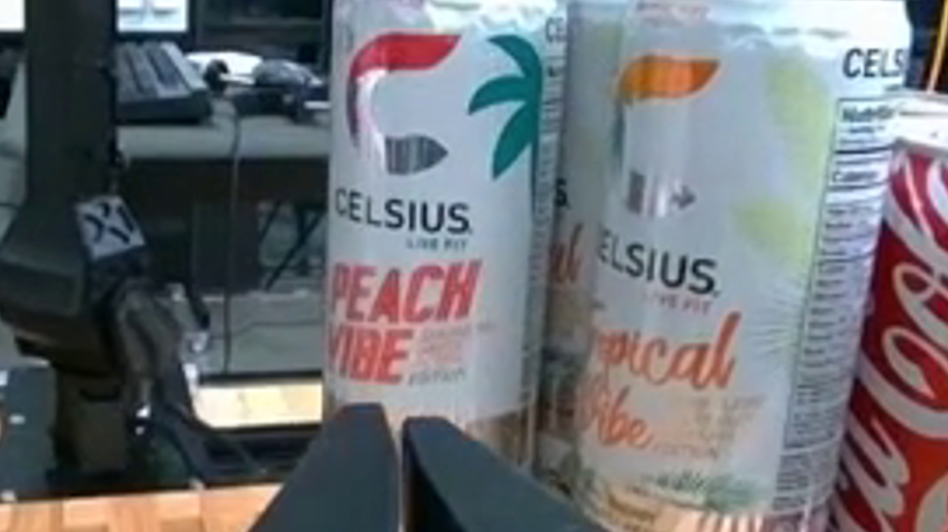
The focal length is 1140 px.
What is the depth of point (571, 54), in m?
0.29
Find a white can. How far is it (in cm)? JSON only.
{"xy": [446, 33], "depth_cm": 27.0}
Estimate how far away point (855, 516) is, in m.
0.26
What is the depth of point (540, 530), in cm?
7.8
